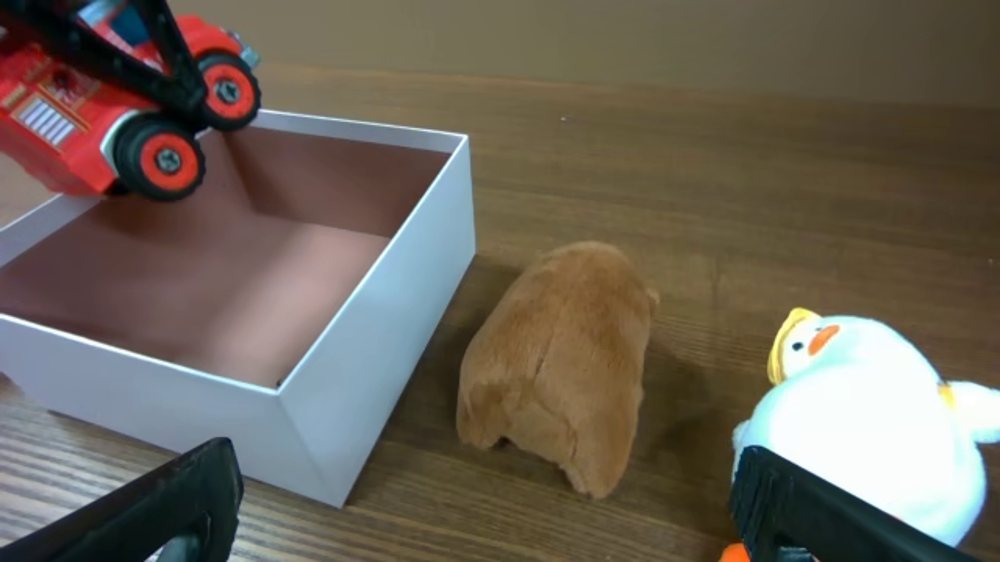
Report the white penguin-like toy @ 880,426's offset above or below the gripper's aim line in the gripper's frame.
45 mm down
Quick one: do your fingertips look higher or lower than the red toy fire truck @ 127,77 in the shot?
lower
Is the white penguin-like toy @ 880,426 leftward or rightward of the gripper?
right
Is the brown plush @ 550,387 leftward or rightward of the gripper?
right
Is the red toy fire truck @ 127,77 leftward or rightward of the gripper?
left
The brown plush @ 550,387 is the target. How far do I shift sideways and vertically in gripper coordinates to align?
21 mm right / 48 mm down
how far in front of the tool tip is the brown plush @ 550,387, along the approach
about 89 mm
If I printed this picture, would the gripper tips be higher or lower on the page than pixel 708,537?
higher
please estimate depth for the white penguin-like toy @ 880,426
about 170 mm
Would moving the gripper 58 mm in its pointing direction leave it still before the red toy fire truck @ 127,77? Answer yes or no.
yes
